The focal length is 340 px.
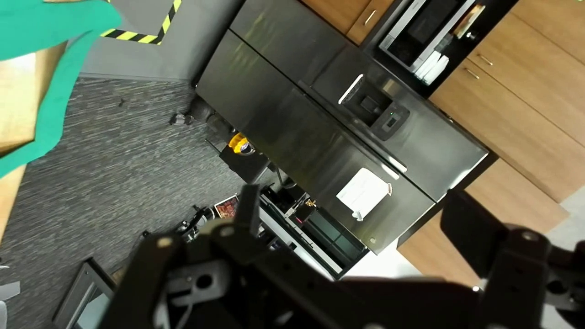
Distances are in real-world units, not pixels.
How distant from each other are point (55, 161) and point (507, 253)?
6.270ft

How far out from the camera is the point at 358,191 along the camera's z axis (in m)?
1.760

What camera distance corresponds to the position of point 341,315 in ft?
0.232

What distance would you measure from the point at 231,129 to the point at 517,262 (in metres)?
2.096

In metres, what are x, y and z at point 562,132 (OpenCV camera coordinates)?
(1.270, -0.151, 1.577)

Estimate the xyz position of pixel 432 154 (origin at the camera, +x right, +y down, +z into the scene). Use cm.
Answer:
(66.6, -4.9, 160.4)

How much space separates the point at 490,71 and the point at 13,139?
6.126 feet

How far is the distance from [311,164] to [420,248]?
0.719m

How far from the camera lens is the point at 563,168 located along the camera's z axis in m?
1.592

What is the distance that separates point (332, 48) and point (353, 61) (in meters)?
0.125

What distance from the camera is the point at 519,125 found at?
163.3 centimetres

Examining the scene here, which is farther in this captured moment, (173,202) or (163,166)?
(173,202)

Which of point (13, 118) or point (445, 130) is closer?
point (13, 118)

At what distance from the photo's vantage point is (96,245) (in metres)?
2.369

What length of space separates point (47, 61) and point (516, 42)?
188.2cm

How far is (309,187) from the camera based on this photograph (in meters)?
1.867

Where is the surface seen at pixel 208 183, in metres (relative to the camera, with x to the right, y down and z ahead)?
(-0.809, 0.182, 3.197)

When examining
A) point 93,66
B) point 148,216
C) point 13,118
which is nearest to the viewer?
point 13,118

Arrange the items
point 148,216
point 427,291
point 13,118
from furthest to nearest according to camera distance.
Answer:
point 148,216
point 13,118
point 427,291

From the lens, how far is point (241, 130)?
6.437ft

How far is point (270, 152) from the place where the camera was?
191.8cm

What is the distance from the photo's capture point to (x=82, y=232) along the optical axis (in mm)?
2133
